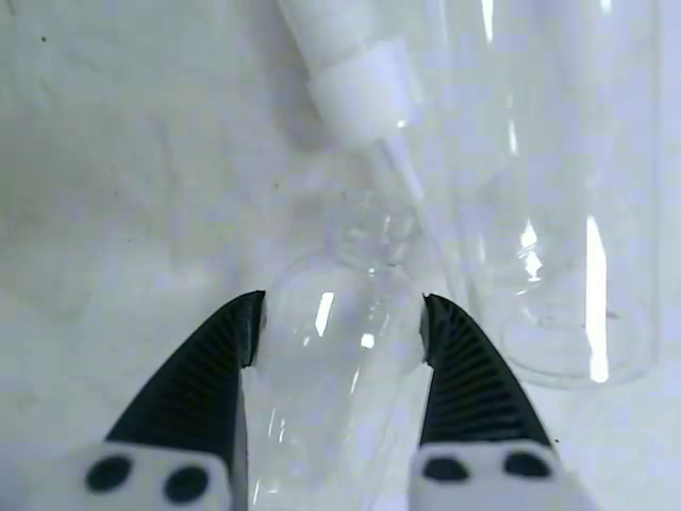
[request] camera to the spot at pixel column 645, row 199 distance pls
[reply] 11.6 cm
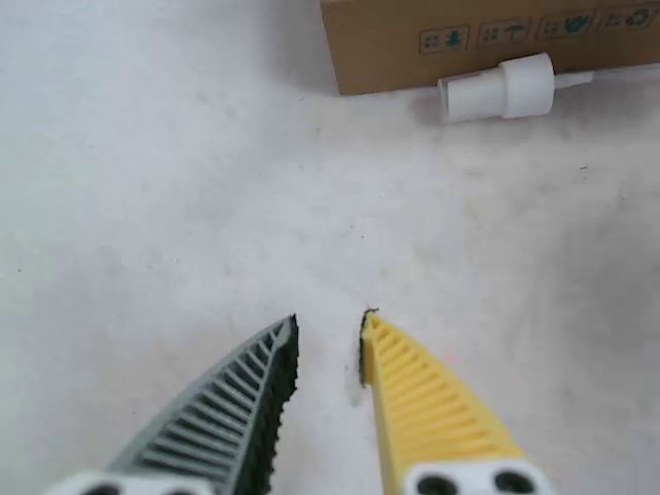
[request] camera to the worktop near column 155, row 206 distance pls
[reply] 21.0 cm
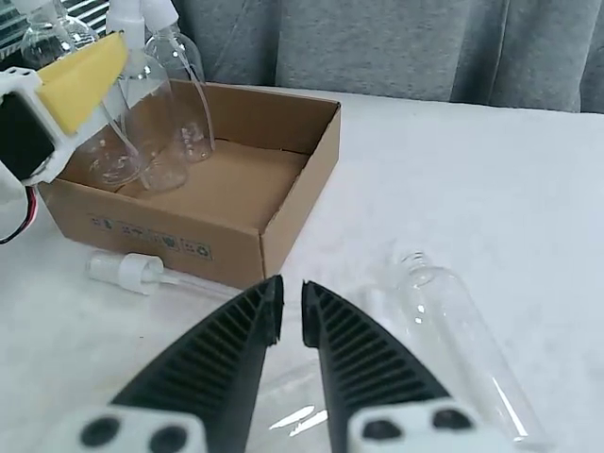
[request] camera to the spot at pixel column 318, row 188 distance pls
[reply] 30.7 cm
